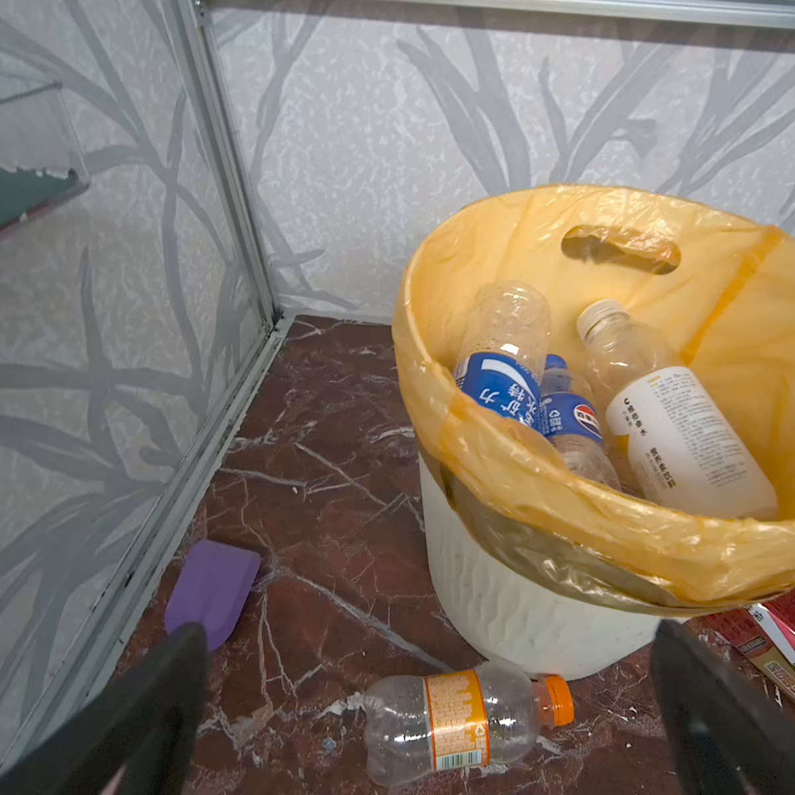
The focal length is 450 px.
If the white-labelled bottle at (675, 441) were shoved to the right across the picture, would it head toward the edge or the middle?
the edge

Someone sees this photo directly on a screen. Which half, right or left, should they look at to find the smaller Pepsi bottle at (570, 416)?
right

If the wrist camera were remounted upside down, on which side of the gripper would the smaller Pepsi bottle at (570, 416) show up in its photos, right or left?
left

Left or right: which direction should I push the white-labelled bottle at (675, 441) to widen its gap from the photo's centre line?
right

